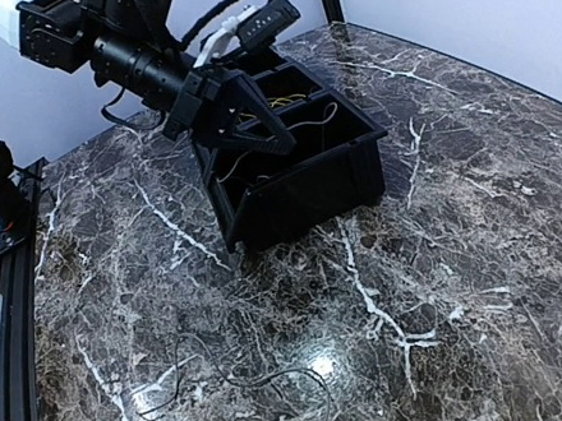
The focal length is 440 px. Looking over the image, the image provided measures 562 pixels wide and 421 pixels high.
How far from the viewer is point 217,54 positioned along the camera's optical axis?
1.145 ft

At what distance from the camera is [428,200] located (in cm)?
42.0

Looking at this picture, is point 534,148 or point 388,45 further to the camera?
point 388,45

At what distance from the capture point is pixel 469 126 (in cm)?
49.3

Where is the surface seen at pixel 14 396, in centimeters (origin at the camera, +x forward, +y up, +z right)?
(37.5, -19.3, -28.3)

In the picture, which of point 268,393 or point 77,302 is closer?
point 268,393

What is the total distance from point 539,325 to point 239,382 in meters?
0.241

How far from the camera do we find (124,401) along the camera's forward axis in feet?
1.122

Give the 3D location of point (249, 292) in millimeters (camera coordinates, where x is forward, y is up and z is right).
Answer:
(399, -76, -29)

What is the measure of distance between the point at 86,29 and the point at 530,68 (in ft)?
1.849

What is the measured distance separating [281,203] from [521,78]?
0.432 m

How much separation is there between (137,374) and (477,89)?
1.779 feet

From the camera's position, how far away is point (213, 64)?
353 millimetres

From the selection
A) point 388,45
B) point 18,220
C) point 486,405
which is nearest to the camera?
point 486,405

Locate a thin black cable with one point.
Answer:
(263, 382)

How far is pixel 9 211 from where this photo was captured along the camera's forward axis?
2.040ft

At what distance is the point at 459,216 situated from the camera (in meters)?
0.394

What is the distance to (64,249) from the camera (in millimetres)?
547
